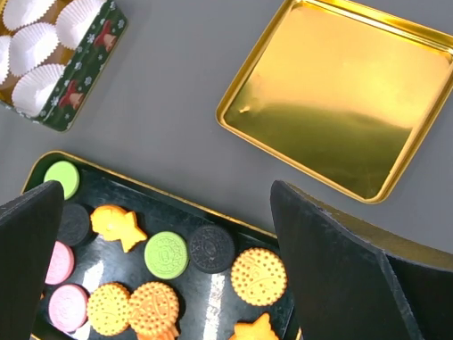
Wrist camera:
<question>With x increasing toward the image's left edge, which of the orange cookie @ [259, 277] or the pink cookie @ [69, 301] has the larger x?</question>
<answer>the pink cookie</answer>
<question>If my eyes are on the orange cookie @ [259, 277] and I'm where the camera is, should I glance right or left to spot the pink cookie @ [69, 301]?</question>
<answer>left</answer>
